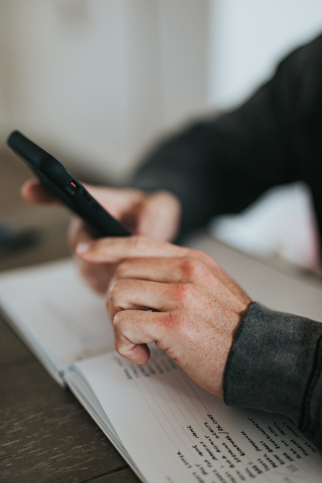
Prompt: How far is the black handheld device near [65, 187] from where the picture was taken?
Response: 54.2 cm

